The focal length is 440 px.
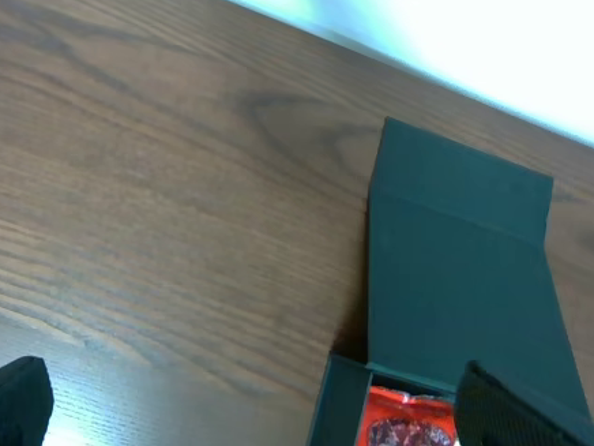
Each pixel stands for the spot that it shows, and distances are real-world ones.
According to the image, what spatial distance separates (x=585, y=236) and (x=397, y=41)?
293mm

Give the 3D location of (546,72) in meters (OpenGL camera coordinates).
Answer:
(0.246, 0.149, -0.464)

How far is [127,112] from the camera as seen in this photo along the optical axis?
392 mm

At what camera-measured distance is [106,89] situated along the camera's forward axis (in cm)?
39.0

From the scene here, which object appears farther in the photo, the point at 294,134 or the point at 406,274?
the point at 294,134

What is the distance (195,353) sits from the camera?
37.8cm

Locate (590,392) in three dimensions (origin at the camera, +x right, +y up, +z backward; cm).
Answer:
(29.9, -17.4, -48.3)

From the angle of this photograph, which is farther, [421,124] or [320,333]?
[421,124]

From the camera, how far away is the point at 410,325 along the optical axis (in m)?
0.369

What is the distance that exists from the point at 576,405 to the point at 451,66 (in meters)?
0.336

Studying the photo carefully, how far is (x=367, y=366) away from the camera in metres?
0.337

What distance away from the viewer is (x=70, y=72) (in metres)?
0.383

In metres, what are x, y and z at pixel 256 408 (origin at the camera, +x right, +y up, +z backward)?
(-0.036, -0.163, -0.386)

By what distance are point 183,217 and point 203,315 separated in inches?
3.53

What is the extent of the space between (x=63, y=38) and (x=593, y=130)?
1.855 ft

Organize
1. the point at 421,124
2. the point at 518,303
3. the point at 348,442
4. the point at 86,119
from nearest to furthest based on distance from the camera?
1. the point at 348,442
2. the point at 86,119
3. the point at 518,303
4. the point at 421,124

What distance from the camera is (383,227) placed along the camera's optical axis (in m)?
0.424

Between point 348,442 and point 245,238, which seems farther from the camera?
point 245,238

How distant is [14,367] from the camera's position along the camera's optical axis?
0.080 metres

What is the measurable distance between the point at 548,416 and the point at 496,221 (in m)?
0.444

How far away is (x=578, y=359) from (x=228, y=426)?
1.202ft

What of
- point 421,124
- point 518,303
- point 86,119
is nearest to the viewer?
point 86,119

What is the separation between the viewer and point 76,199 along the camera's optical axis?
36.9 cm
